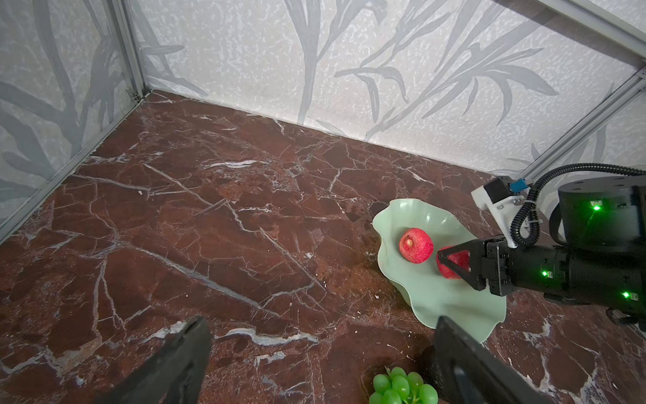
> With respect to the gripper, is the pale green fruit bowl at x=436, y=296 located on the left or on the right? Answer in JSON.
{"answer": "right"}
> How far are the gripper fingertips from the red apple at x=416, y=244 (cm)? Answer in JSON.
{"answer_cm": 33.5}
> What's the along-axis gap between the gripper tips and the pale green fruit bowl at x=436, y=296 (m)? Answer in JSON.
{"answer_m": 0.212}
